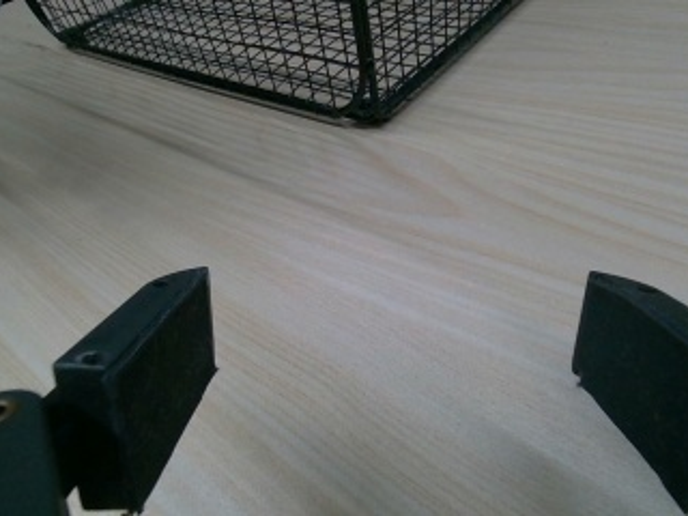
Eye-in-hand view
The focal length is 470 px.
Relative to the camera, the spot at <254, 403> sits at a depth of 13.7 centimetres.
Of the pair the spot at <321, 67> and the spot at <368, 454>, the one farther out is the spot at <321, 67>.
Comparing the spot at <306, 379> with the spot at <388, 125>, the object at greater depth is the spot at <388, 125>.
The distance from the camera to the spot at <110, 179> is 23.4 centimetres.
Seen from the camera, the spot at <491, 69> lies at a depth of 24.2 centimetres.
